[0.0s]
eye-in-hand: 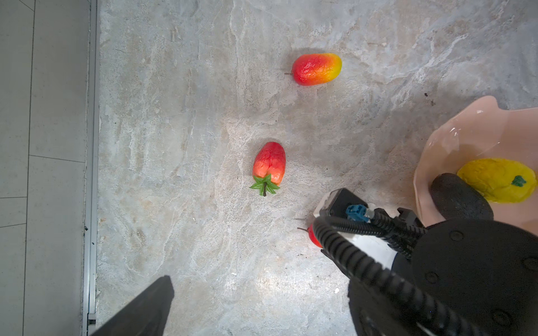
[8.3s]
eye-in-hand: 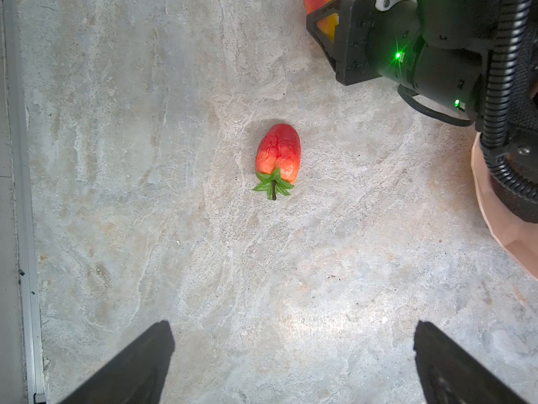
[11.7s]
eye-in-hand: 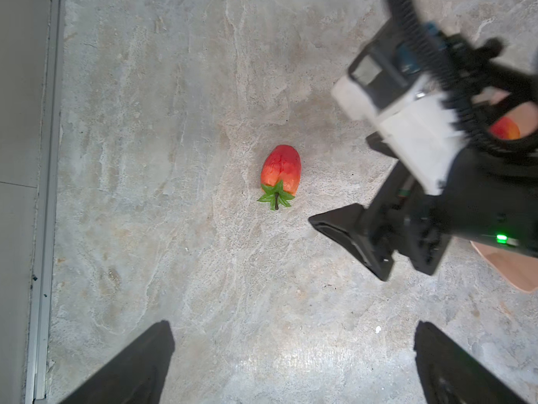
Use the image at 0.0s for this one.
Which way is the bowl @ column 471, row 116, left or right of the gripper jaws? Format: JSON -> {"value": "right"}
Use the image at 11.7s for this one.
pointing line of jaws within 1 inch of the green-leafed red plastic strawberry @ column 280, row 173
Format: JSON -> {"value": false}
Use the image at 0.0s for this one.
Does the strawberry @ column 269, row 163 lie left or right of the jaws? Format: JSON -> {"value": "right"}
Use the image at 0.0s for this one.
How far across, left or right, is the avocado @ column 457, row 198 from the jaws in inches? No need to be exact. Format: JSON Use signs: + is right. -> {"right_in": 12}
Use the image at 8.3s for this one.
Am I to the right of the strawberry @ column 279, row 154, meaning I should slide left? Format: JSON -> {"value": true}
